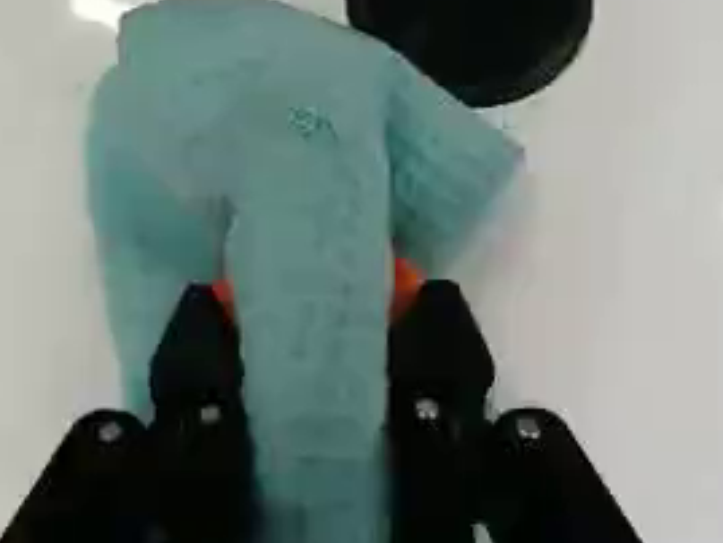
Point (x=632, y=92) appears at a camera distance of 223 mm.
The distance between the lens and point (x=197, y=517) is 114 mm.
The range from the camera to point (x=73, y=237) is 212 mm.
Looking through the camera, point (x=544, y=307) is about 217 mm away.
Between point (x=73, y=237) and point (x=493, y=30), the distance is 164 mm.
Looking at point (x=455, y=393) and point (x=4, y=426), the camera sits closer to point (x=455, y=393).
